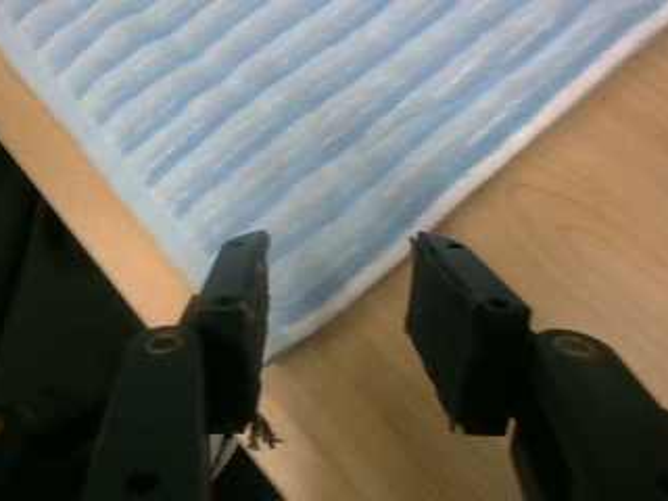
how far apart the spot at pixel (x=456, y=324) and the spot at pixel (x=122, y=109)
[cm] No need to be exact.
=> 16
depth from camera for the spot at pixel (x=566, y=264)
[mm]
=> 158
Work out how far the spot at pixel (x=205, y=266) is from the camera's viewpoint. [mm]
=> 159
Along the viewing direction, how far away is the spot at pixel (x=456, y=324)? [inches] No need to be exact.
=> 3
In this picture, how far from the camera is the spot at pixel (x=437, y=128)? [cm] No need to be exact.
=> 17
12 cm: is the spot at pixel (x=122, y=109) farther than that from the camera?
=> Yes.
